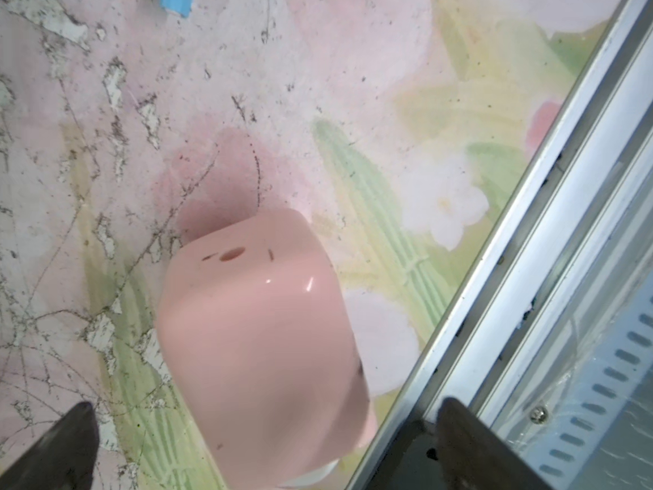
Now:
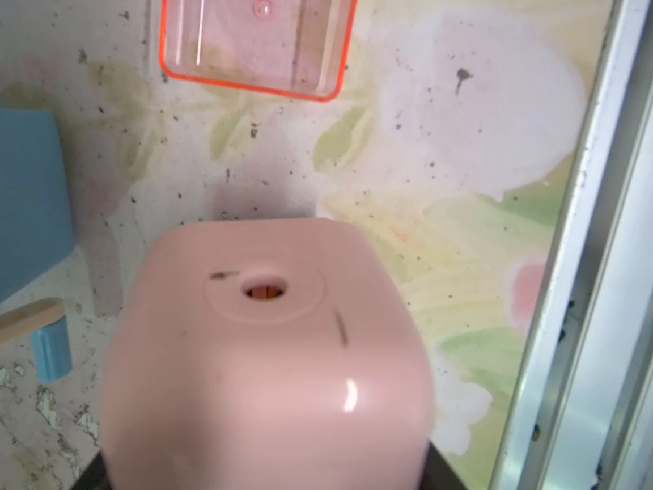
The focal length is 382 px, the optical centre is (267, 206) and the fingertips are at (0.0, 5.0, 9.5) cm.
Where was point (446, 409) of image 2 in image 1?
[454, 207]
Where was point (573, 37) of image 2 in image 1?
out of view
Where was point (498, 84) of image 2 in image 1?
out of view
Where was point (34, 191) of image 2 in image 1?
out of view
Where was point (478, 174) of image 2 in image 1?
[542, 9]
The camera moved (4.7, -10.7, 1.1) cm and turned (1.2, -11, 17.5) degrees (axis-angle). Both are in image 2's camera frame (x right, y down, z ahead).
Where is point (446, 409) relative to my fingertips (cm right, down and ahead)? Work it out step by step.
Match in image 1: (454, 207)
Lens distortion: small
Without the rotation = (454, 207) rotated by (-1.2, 11, -17.5) degrees = (546, 140)
Shift in y = 140 - 409 = -269 px
Pixels from centre = 140 - 206 = -66 px
Depth = (focal length * move down - pixels from centre * move ahead) / shift = (382 * (-10.7) - (-66) * 1.1) / (-269) = (-4087.4 - (-72.6)) / (-269) = -4014.8 / (-269) = 14.9 cm
Right of the camera: about 7.0 cm
Down from the camera: about 7.4 cm
Offset = (right, down, depth) - fingertips = (7.0, 7.4, 14.9) - (0.0, 5.0, 9.5) = (7.0, 2.4, 5.4) cm
If I closed now, would that point be between the fingertips? no
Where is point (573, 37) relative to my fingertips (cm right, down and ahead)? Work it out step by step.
Match in image 1: out of view, so can't triangulate
Depth: about 12.8 cm
Right of the camera: about 10.3 cm
Down from the camera: about -5.3 cm
Offset = (right, down, depth) - fingertips = (10.3, -5.3, 12.8) - (0.0, 5.0, 9.5) = (10.3, -10.3, 3.3) cm
If I closed now, would that point be between the fingertips? no
